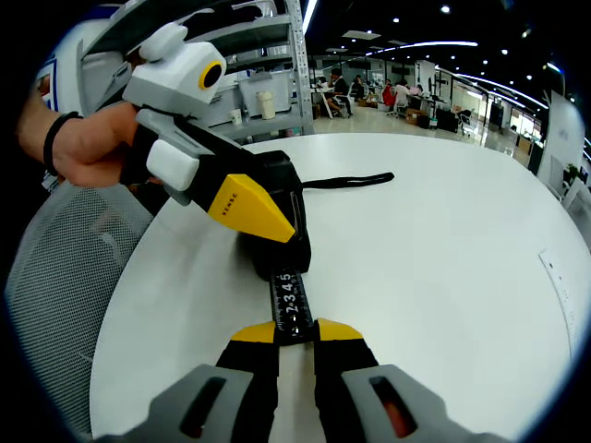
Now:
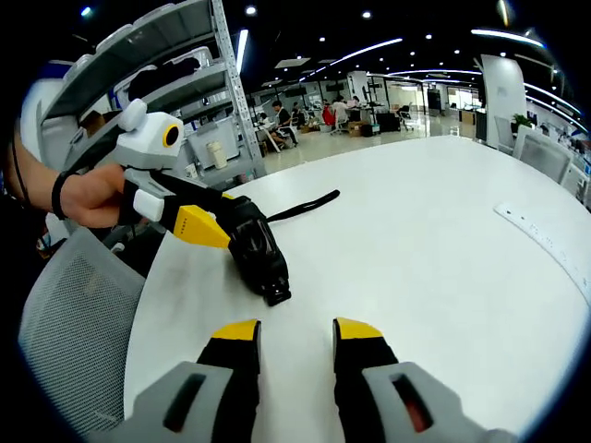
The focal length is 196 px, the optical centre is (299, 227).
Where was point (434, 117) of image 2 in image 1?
[492, 132]
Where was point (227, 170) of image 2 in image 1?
[274, 122]
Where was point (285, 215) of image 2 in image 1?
[326, 185]
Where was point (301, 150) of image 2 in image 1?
[354, 122]
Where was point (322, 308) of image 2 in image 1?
[337, 312]
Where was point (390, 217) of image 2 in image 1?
[439, 222]
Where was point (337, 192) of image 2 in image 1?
[391, 175]
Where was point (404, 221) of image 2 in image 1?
[453, 232]
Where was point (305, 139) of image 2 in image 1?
[360, 113]
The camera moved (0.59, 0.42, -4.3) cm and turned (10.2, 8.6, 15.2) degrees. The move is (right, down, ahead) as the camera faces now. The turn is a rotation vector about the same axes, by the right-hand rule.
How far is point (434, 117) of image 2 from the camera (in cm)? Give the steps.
Match in image 1: (492, 132)
Lens distortion: too large to triangulate
Depth by eye ≈ 431.3 cm
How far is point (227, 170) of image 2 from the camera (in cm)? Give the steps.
Match in image 1: (274, 122)
Lens distortion: too large to triangulate
Depth by eye ≈ 92.0 cm
